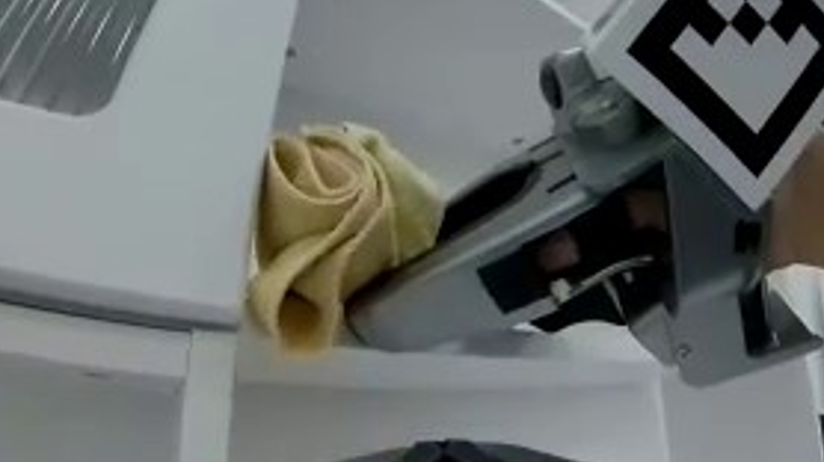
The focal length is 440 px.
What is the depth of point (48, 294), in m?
0.110
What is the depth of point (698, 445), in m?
0.579
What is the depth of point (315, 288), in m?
0.151
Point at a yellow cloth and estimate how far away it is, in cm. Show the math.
Position in the image: (345, 208)
Endpoints: (265, 171), (370, 279)
Size in pixels = sqrt((370 - 265)**2 + (279 - 171)**2) = 151 px
True size ~ 5.4 cm
Depth = focal length * true size / size in pixels = 440 * 5.4 / 151 = 15.7 cm
